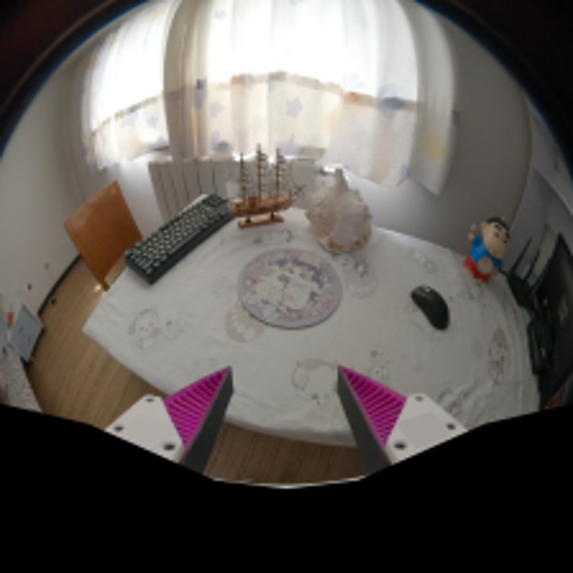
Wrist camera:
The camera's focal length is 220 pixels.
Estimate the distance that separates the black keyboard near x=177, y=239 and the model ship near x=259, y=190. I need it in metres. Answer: about 0.245 m
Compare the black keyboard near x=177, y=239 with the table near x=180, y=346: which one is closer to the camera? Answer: the table
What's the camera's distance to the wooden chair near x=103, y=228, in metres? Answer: about 0.725 m
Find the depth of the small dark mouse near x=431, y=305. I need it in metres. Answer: about 0.433 m
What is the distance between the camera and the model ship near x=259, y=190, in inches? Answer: about 21.3 in
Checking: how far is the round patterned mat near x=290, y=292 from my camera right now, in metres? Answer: about 0.468 m
